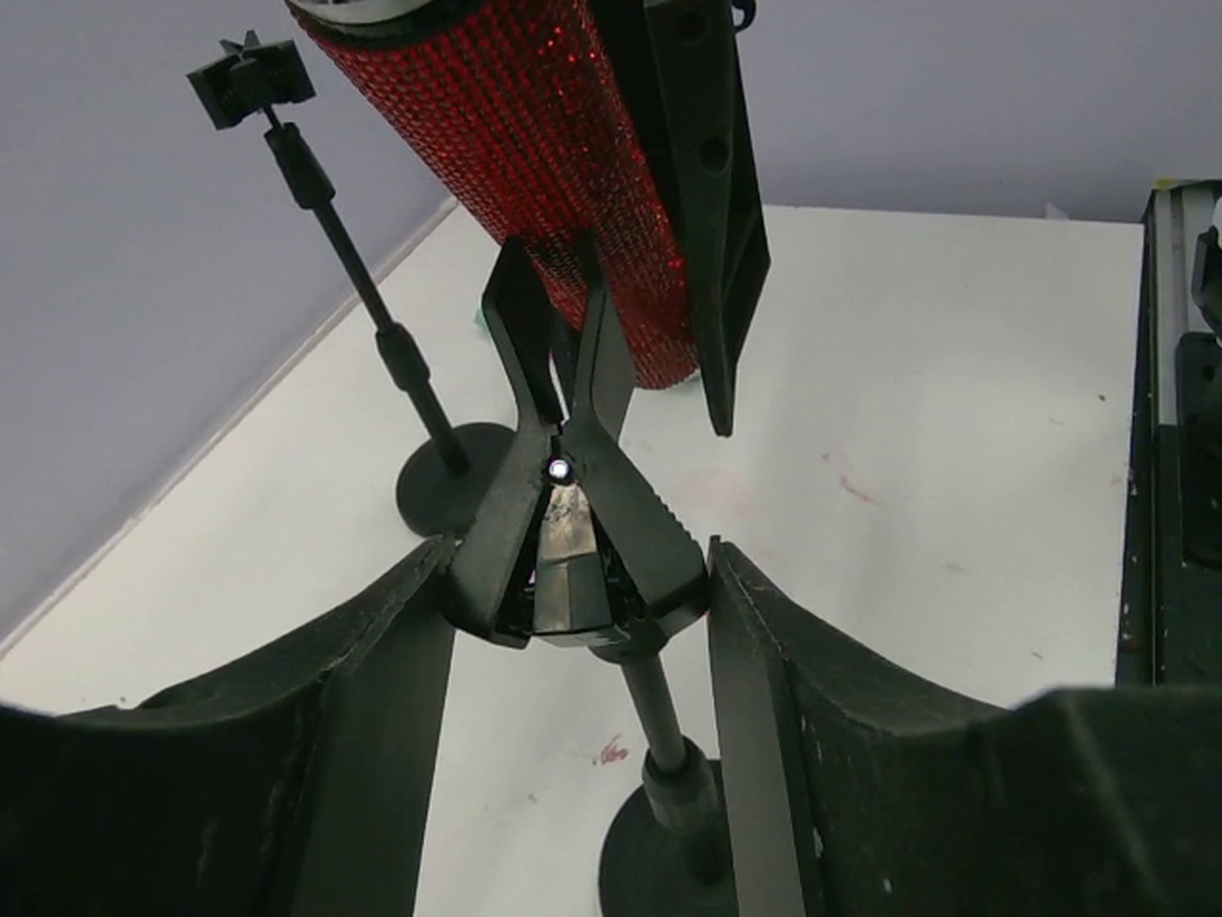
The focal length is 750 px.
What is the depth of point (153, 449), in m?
0.656
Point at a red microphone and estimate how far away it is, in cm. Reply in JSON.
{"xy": [499, 90], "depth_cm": 13.3}
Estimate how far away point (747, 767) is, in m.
0.105
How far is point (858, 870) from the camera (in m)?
0.064
